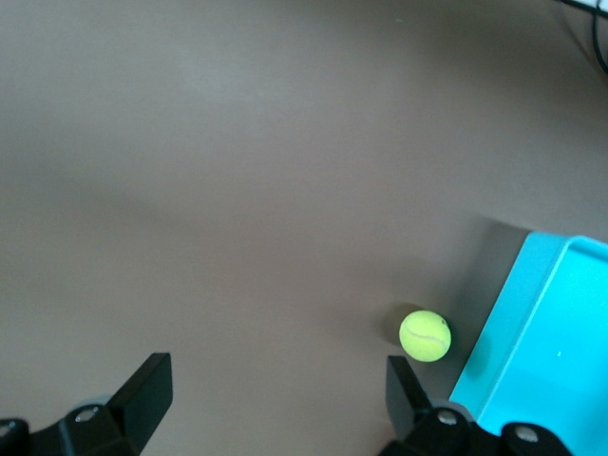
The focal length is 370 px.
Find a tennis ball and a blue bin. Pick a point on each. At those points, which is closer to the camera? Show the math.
Tennis ball: at (425, 336), depth ≈ 46.3 cm
Blue bin: at (535, 370), depth ≈ 51.9 cm
Compare the depths: 46.3 < 51.9
Answer: tennis ball
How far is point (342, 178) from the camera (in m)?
0.497
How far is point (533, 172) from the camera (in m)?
0.471
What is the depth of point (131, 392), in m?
0.118
